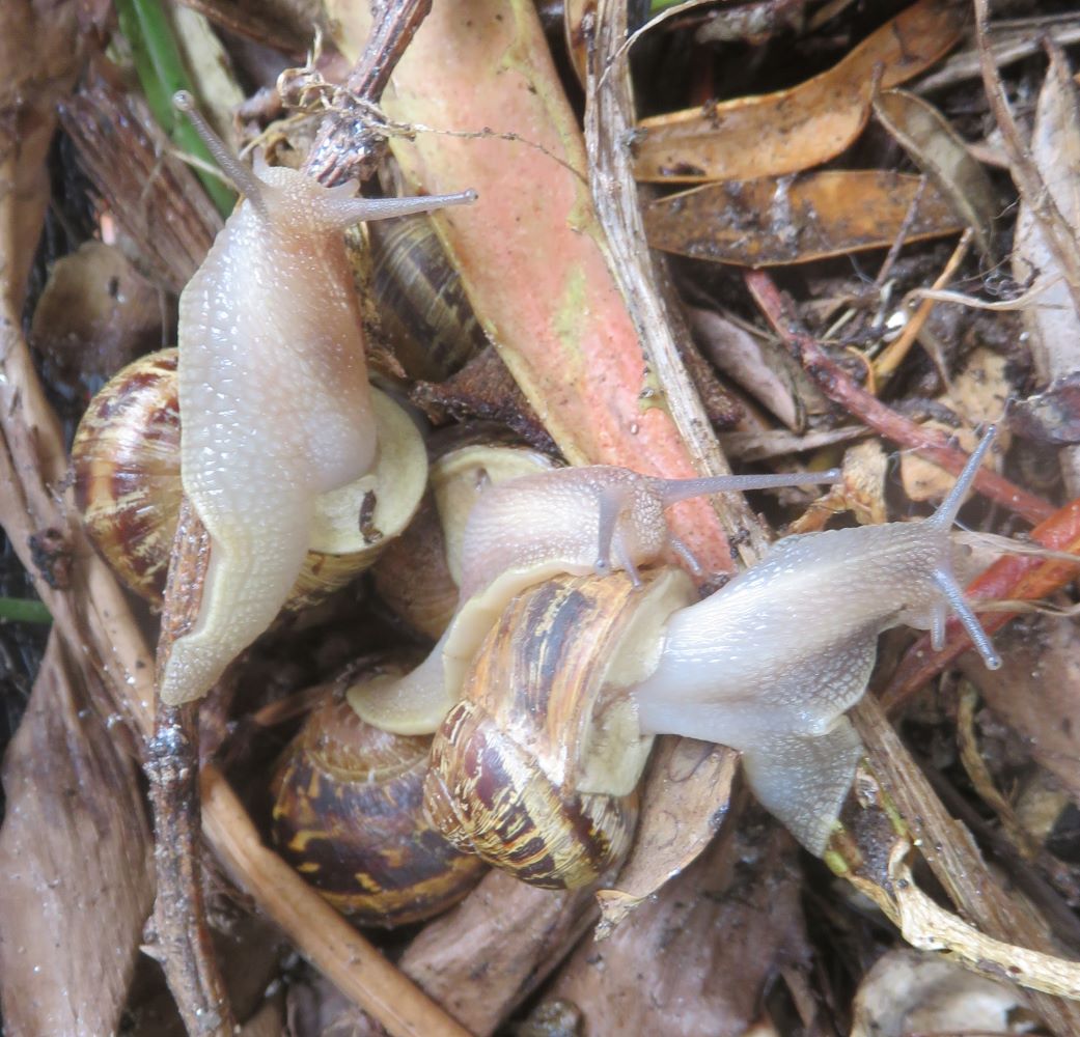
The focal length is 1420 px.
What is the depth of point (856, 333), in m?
0.135
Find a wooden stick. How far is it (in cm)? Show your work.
Position in the image: (877, 408)
Endpoints: (745, 276), (1032, 523)
Size in pixels = sqrt((1032 - 745)^2 + (523 - 276)^2) = 379 px
Physical size: about 3.5 cm
Distance from the camera = focal length * physical size / size in pixels = 1420 * 3.5 / 379 = 13.1 cm
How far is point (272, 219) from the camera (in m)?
0.128
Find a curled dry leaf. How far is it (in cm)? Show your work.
Position in the image: (798, 217)
Endpoints: (644, 226), (949, 206)
Size in pixels = sqrt((949 - 644)^2 + (226 - 206)^2) = 306 px
Physical size: about 2.9 cm
Distance from the camera = focal length * physical size / size in pixels = 1420 * 2.9 / 306 = 13.5 cm
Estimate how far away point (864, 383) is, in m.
0.133
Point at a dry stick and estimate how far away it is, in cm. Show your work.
Position in the image: (184, 808)
Endpoints: (184, 498), (192, 1033)
Size in pixels = sqrt((192 - 184)^2 + (1033 - 498)^2) = 535 px
Physical size: about 5.1 cm
Distance from the camera = focal length * physical size / size in pixels = 1420 * 5.1 / 535 = 13.5 cm
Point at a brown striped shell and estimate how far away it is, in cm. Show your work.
Position in the image: (153, 485)
Endpoints: (72, 459), (412, 514)
Size in pixels = sqrt((412 - 72)^2 + (514 - 459)^2) = 344 px
Physical size: about 3.4 cm
Distance from the camera = focal length * physical size / size in pixels = 1420 * 3.4 / 344 = 14.0 cm
